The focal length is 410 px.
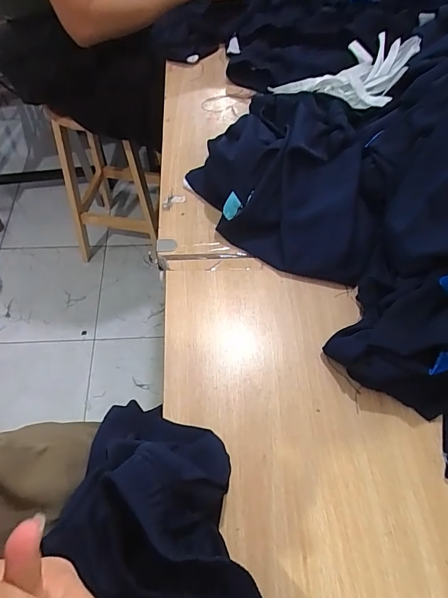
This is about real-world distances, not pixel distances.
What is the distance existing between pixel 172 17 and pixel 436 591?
1040 mm

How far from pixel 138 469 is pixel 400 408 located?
0.971 ft

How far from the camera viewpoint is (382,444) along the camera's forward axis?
0.437 m

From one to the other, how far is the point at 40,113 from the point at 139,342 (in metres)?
1.804

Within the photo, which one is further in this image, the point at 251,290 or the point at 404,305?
the point at 251,290

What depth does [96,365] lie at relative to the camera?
1365mm

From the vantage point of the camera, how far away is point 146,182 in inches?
65.04

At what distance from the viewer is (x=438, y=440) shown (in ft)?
1.439

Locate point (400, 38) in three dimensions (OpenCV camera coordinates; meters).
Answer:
(0.298, -0.437, 0.681)

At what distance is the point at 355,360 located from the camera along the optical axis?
0.447m

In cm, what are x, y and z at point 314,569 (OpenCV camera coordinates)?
(8.4, 25.1, 37.7)

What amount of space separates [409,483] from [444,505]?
0.037m

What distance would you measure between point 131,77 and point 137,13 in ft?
0.406

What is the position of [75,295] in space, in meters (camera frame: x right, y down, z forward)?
(-0.551, -0.014, 1.505)

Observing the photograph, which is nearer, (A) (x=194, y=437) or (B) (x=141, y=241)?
(A) (x=194, y=437)

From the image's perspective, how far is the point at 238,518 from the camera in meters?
0.396

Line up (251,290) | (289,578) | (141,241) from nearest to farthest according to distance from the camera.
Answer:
(289,578), (251,290), (141,241)

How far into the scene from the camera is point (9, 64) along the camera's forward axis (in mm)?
983

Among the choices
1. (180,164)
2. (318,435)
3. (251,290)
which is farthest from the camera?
(180,164)

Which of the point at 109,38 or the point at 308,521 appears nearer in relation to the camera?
the point at 308,521

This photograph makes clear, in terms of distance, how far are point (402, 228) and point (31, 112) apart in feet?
8.323

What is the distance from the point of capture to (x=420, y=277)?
46.7 cm

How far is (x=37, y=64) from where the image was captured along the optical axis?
92.9cm
